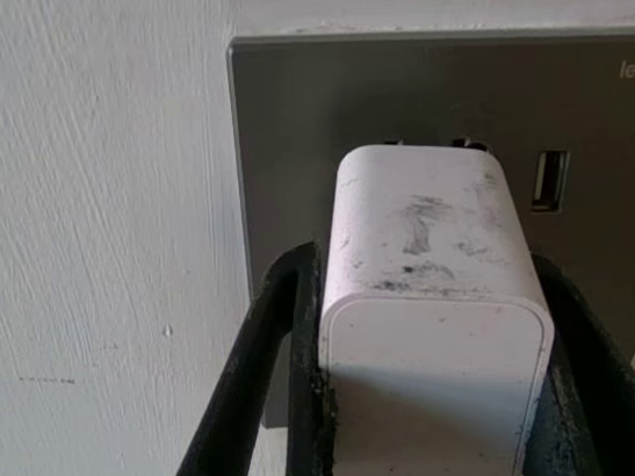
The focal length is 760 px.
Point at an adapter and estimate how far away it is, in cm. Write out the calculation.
Pixel: (431, 386)
Edges: (319, 358), (546, 371)
Size in the image = sqrt((546 - 319)**2 + (371 - 358)**2) = 227 px
Physical size ~ 2.9 cm
Depth = focal length * physical size / size in the image = 760 * 2.9 / 227 = 9.7 cm
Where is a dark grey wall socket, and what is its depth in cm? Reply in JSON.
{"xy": [471, 94], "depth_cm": 13.9}
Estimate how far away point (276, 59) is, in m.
0.135
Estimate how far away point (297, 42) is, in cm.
13.4
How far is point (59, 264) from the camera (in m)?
0.168
